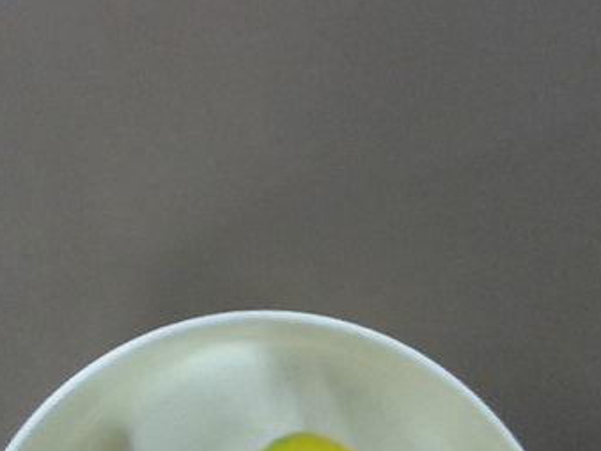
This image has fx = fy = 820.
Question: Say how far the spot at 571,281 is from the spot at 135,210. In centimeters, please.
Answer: around 11.1 cm

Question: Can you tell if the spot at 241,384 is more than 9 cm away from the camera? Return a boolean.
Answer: true

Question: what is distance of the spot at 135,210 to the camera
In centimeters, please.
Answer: around 20.8 cm

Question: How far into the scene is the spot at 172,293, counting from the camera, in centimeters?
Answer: around 20.8 cm

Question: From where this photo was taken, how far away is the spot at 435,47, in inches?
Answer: around 8.3 in

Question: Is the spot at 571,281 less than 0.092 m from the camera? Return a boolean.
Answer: false

